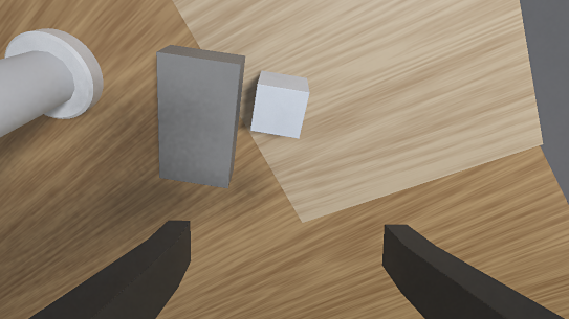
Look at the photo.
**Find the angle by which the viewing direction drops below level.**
59°.

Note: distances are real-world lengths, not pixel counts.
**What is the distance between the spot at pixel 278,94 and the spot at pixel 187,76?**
8.3cm.

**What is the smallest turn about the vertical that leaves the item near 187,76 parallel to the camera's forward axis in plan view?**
8°.

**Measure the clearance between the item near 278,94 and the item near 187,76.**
1.6cm.

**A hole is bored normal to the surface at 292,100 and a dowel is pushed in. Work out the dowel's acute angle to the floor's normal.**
0°.

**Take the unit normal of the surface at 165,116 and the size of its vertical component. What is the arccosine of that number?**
0°.

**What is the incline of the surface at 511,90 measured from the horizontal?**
0°.

